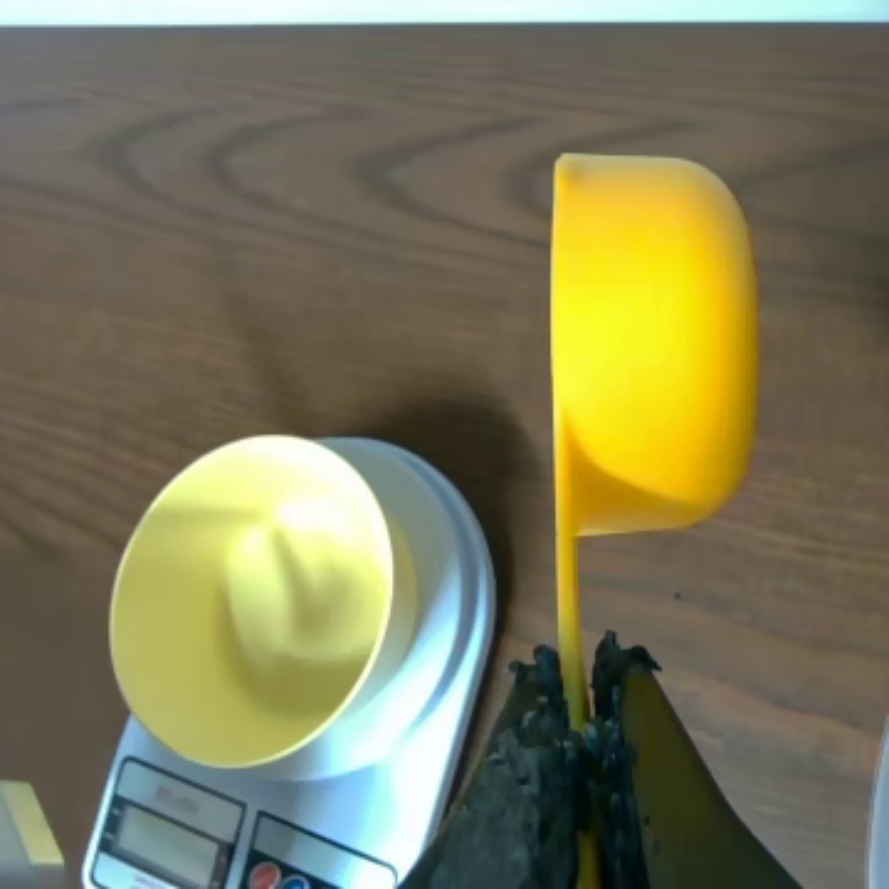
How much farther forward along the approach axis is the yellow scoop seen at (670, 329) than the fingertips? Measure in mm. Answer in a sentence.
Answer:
The remaining forward travel before the fingers are even with the yellow scoop seen at (670, 329) is 32 mm.
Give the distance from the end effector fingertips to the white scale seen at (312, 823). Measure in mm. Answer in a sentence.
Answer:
Distance from the claw tips to the white scale seen at (312, 823) is estimated at 273 mm.
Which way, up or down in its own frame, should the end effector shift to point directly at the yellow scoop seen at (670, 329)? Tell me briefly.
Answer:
The gripper should go up.
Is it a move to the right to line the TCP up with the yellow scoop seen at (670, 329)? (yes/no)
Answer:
Yes.
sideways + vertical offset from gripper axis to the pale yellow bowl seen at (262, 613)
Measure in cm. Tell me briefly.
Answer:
Move 12.6 cm to the left and 13.4 cm down.
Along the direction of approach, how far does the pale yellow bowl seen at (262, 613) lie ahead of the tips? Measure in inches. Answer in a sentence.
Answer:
Counting only the direction the gripper points, the pale yellow bowl seen at (262, 613) is ahead of the jaw tips by 7.9 in.
